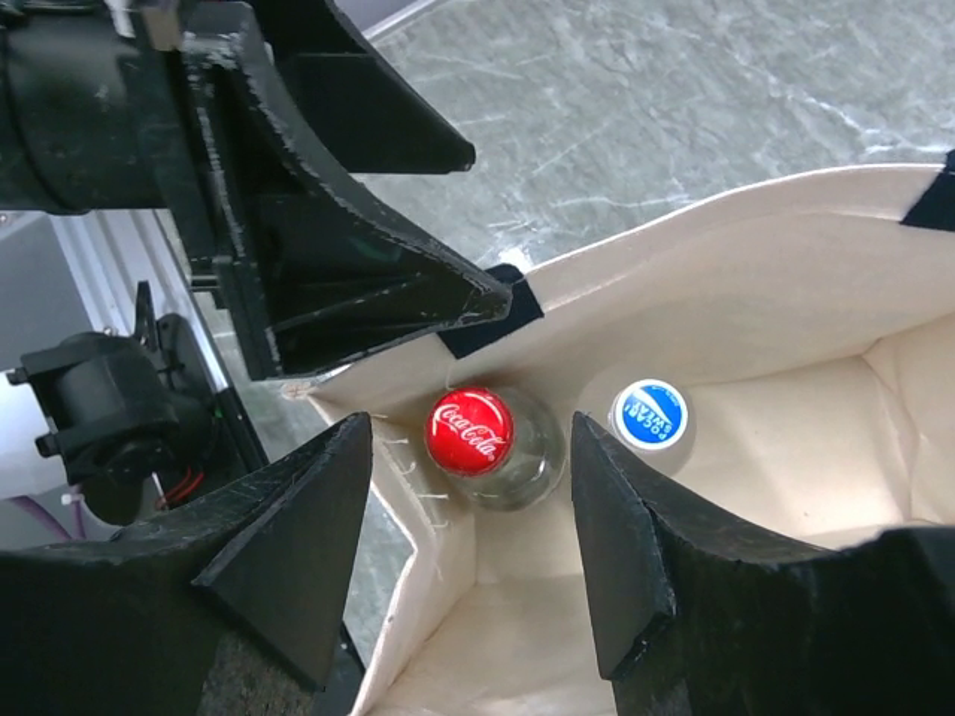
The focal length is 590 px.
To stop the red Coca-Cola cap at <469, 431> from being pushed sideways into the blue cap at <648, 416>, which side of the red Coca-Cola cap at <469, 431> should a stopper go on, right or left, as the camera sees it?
right
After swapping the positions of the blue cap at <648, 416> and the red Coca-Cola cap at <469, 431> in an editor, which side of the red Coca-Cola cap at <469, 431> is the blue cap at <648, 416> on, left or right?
left
